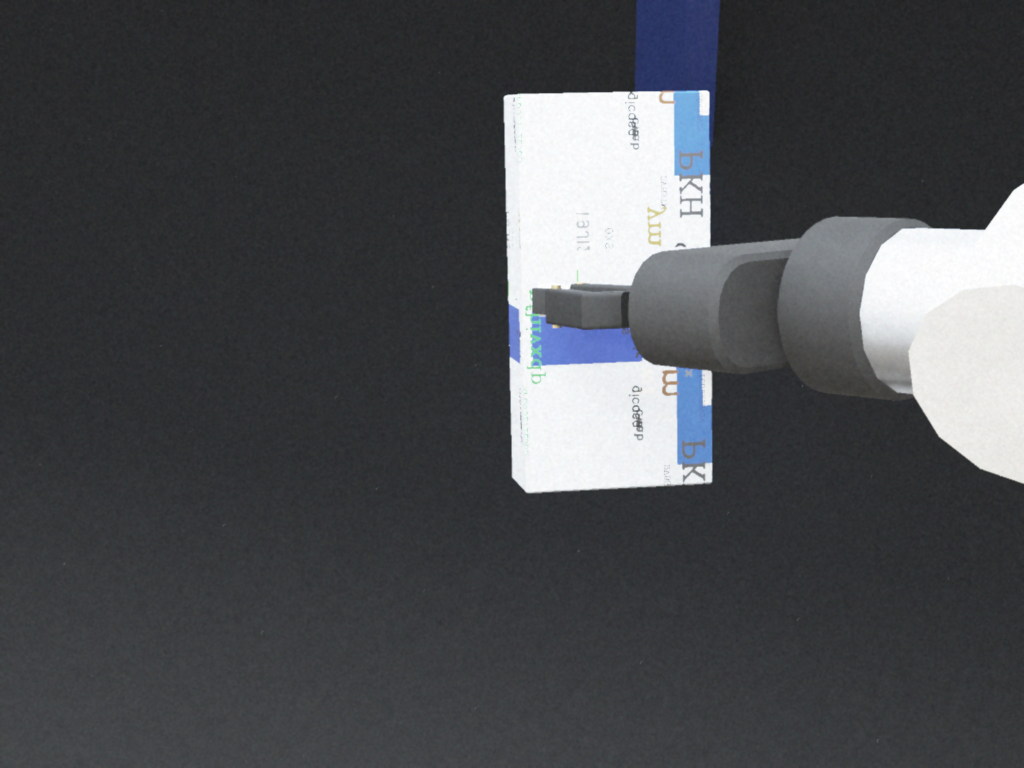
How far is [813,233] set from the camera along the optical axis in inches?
31.49

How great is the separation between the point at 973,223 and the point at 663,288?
2.054 meters

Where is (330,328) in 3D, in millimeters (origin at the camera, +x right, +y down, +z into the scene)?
(-239, -73, 2589)

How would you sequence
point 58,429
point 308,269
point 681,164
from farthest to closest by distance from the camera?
1. point 308,269
2. point 58,429
3. point 681,164

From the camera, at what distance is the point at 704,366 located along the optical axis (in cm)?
79.4

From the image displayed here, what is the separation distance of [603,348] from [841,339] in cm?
15.3

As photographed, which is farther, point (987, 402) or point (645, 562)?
point (645, 562)

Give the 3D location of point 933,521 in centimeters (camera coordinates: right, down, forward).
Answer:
(48.7, 15.9, 227.1)

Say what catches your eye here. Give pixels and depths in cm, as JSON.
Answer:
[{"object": "box", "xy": [599, 228], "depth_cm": 89.3}]

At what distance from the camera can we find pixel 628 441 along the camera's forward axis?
90.8 centimetres

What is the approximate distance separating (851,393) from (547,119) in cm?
19.2

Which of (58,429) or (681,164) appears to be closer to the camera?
(681,164)

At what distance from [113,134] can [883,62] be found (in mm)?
1210

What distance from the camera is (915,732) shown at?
2020mm

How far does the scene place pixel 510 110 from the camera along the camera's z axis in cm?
90.1

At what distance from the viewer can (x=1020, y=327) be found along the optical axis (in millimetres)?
696

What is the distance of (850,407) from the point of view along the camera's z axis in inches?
96.00

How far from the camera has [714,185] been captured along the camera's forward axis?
9.334 ft
